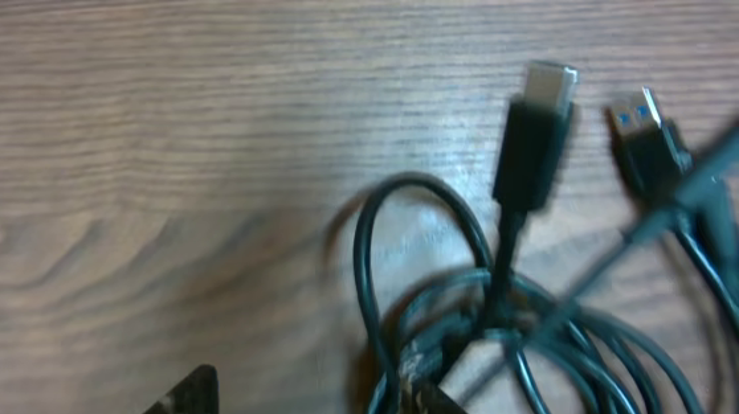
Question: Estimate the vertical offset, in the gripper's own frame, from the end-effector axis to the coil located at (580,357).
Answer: down: 3.2 cm

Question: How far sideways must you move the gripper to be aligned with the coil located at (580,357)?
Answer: right: 9.4 cm

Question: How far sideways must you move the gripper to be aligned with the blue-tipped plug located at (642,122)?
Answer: right: 11.8 cm

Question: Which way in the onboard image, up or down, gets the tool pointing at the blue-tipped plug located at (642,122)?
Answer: up

